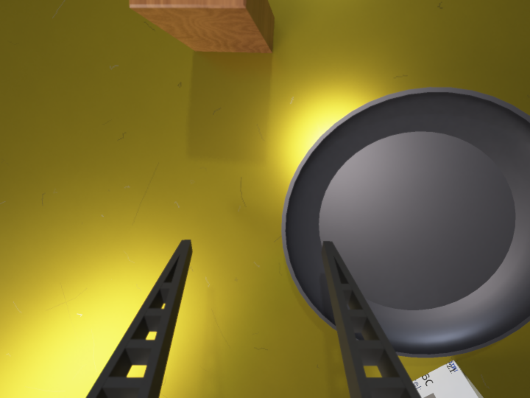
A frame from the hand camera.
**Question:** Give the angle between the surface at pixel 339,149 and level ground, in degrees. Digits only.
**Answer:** 28

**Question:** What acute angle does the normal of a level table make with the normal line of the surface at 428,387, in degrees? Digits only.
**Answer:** 67

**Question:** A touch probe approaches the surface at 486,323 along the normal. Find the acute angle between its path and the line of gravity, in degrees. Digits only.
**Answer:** 41

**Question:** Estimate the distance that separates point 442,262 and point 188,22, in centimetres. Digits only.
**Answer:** 18

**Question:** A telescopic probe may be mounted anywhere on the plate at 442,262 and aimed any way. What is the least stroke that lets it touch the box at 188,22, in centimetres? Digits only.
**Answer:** 5

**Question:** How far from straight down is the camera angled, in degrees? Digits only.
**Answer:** 15

